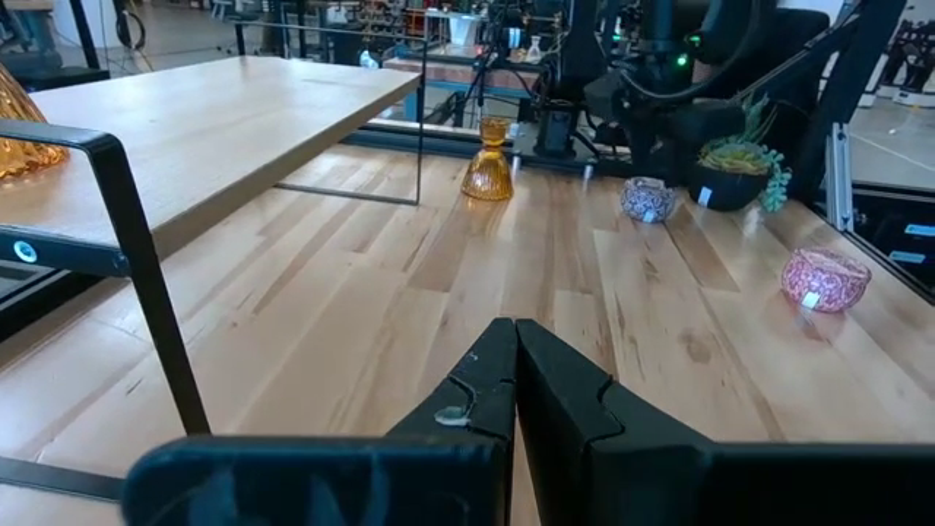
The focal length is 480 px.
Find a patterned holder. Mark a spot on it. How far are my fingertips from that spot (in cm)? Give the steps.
Where the fingertips would meet: at (514, 351), depth ~ 11.0 cm
Patterned holder: at (826, 278), depth ~ 43.4 cm
Forward = object depth - fingertip depth = 43.4 - 11.0 = 32.4 cm
Right of the fingertips ~ 31.9 cm
Down from the fingertips ~ -1.0 cm
Distance = sqrt(forward**2 + right**2 + down**2) = sqrt(32.4**2 + 31.9**2 + (-1.0)**2) = 45.5 cm
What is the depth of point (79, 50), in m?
3.166
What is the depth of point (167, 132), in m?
0.264
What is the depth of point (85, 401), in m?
0.295
